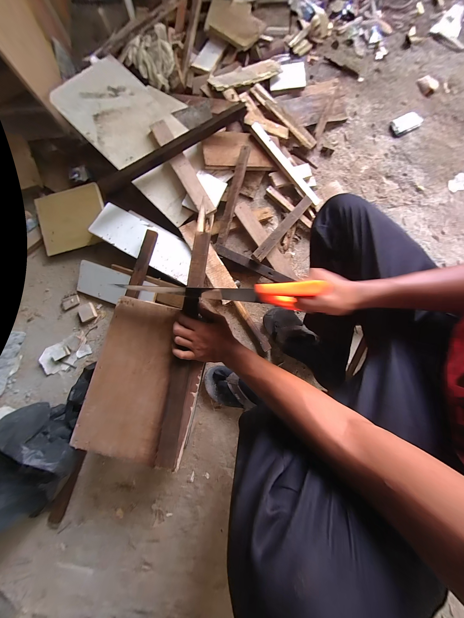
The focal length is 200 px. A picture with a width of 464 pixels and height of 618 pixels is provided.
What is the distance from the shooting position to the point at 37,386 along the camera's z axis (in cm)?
61.3

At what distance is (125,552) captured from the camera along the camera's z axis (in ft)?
1.79

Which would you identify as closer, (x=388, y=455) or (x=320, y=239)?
(x=388, y=455)

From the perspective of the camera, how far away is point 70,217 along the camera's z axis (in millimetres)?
651

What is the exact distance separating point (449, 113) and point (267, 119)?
32.35 inches

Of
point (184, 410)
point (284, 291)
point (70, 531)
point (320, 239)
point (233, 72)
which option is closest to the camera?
point (284, 291)

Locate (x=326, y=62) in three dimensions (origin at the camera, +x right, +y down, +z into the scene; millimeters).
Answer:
(409, -1072, 847)

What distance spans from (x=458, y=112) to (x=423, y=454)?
140.9 cm

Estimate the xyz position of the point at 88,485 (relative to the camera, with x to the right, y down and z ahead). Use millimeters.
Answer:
(-422, 518, 572)

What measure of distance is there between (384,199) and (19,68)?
126.0 cm

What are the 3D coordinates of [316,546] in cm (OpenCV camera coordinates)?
(7.1, 20.1, 16.5)

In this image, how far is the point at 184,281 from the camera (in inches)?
24.08

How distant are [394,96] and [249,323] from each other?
45.60 inches

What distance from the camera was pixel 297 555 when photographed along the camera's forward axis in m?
0.16

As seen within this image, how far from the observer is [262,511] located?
18.9 cm

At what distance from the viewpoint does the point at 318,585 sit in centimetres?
14.6

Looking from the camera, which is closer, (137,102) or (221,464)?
(221,464)

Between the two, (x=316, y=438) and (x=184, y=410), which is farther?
(x=184, y=410)

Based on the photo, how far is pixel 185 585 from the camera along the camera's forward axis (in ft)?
1.74

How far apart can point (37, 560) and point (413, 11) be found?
2.48 meters

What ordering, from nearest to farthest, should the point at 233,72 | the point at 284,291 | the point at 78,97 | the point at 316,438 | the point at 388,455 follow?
the point at 388,455 < the point at 316,438 < the point at 284,291 < the point at 78,97 < the point at 233,72

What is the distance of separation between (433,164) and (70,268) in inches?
56.72

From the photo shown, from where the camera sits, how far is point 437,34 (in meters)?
0.87
